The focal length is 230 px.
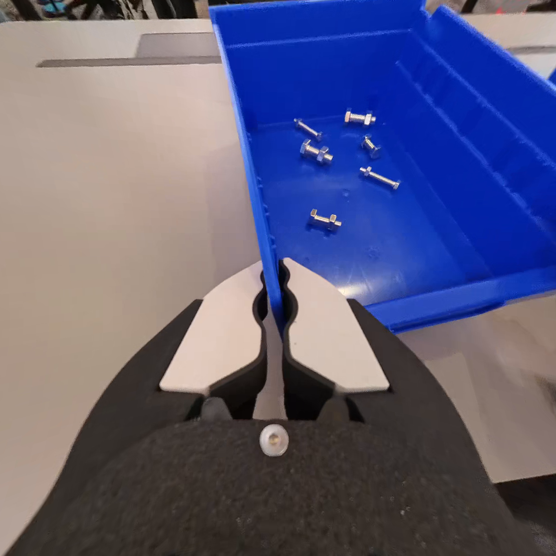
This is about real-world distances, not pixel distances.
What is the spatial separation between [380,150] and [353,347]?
0.284 m

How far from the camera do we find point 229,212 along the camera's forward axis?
0.831ft

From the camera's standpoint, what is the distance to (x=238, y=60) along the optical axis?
0.772ft

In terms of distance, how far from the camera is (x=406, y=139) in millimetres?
269

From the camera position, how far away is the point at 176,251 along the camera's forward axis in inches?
9.07

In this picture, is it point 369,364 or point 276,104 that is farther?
point 276,104

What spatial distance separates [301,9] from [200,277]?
0.266 meters

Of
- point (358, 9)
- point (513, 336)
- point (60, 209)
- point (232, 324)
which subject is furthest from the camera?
point (60, 209)

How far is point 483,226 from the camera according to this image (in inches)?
8.07

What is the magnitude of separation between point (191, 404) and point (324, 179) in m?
0.254

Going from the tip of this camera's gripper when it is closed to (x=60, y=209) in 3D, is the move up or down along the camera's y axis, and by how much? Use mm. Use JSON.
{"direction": "up", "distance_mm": 64}

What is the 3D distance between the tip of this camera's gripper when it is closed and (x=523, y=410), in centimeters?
21.8

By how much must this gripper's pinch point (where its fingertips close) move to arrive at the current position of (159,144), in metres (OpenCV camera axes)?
(-0.151, -0.161, 0.157)

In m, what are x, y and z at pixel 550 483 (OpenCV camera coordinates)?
(0.188, 0.142, 0.161)

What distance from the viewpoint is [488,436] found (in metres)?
0.168

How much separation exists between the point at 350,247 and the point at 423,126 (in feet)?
0.514

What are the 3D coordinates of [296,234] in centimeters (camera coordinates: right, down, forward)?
(1.8, -4.2, 22.6)

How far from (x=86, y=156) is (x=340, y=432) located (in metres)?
0.389

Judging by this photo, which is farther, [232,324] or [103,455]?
[232,324]

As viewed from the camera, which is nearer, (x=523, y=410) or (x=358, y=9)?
(x=523, y=410)

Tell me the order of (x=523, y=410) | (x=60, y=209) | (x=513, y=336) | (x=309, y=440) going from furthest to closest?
(x=60, y=209) → (x=513, y=336) → (x=523, y=410) → (x=309, y=440)

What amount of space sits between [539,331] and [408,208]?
15.5 centimetres

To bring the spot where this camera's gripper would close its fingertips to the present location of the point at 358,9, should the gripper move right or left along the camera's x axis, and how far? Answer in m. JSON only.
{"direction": "right", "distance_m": 0.078}

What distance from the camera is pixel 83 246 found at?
0.230 m

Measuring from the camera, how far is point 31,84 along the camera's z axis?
0.352 meters

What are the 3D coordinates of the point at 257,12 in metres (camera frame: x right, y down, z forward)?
(-0.019, -0.240, 0.212)

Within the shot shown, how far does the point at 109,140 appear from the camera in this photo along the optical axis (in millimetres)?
301
